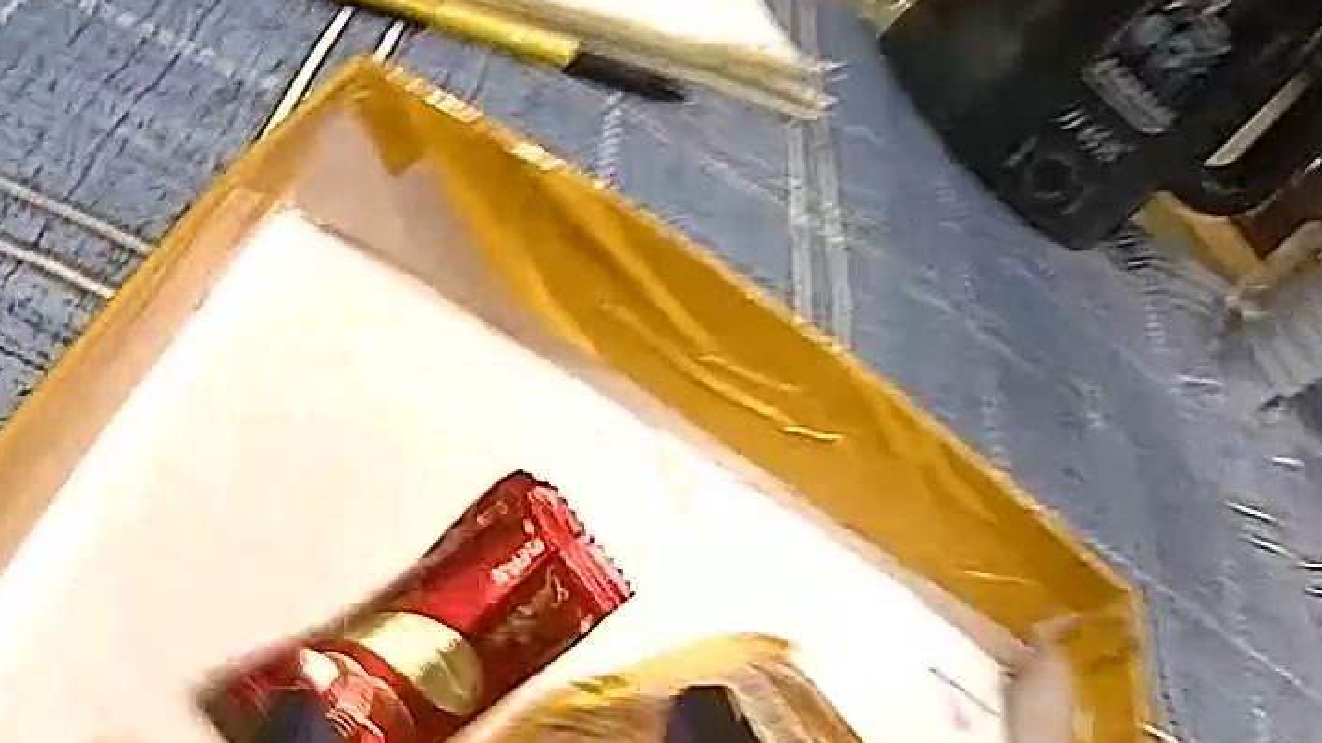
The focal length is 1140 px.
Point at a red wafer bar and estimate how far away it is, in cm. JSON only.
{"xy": [514, 577], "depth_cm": 19.9}
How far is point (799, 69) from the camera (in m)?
0.399
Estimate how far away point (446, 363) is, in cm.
24.0
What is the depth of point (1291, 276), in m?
0.484
